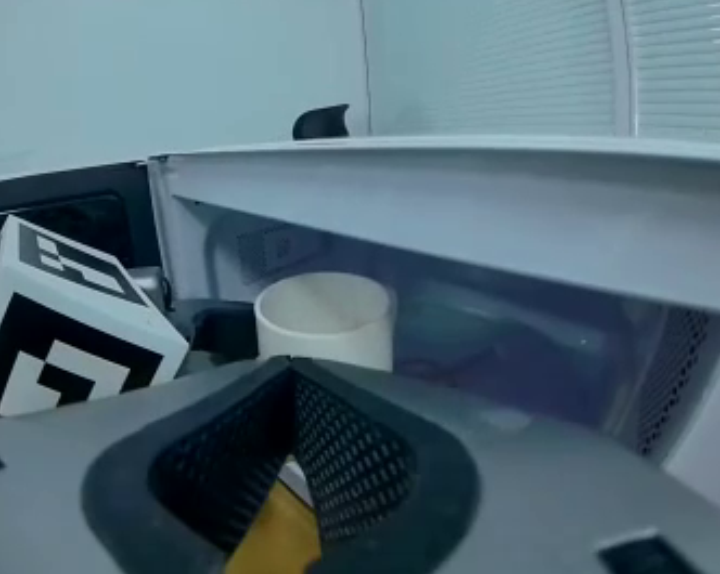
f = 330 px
less depth (point (243,347) vs point (59,35)) - Point (243,347).
closest to lens, point (42,63) or point (133,312) - Point (133,312).
point (547,63) distance from point (1,70) - 223.8 cm.
camera depth of point (1,70) - 73.7 cm.
point (319,280)-point (547,63) closer to camera - Point (319,280).
